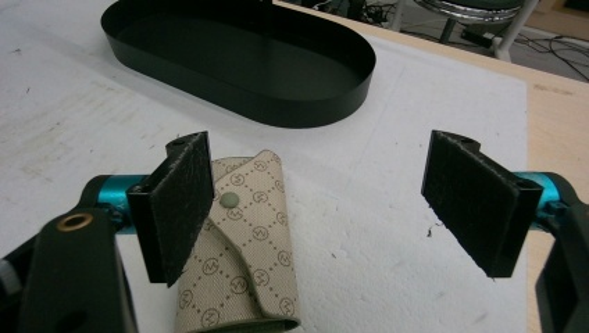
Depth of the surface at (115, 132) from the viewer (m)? ~0.244m
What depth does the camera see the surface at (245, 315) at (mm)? ~136mm
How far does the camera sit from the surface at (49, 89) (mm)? ~276mm
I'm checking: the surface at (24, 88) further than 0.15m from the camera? Yes
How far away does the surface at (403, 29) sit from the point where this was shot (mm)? ~1810mm
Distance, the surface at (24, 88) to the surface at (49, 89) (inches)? ~0.9in
